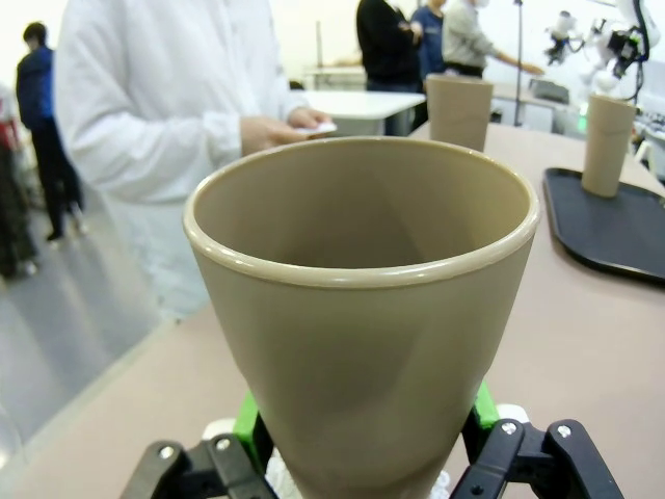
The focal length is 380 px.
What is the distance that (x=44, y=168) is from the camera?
2.177 m

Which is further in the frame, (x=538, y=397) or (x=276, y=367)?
(x=538, y=397)

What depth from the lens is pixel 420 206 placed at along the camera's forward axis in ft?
0.375

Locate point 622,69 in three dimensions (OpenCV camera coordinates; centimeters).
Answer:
(68.8, -44.2, 62.8)

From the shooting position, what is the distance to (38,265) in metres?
2.225

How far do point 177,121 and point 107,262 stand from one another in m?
2.190

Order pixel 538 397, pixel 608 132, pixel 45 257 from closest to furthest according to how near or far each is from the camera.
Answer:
pixel 538 397, pixel 608 132, pixel 45 257

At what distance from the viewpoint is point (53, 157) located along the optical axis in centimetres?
217.6

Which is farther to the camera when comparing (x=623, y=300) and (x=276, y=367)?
(x=623, y=300)

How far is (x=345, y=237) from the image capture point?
0.124 metres

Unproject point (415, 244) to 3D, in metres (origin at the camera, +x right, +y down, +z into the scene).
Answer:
(0.027, -0.003, 0.121)

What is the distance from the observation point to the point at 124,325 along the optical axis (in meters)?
1.703

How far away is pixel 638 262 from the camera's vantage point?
33.6cm

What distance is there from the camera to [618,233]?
39.8 cm

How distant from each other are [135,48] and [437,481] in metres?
0.594

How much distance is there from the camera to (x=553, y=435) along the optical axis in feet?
0.268

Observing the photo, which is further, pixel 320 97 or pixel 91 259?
pixel 91 259

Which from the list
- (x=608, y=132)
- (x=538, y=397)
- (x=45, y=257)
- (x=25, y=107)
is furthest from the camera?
(x=45, y=257)

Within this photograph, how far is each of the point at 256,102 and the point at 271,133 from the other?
0.476 feet

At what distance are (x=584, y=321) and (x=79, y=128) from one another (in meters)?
0.633

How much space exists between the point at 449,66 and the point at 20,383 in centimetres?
304.1

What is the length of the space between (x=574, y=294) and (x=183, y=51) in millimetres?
575

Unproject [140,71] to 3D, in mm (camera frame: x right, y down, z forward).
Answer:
(-277, -266, 455)
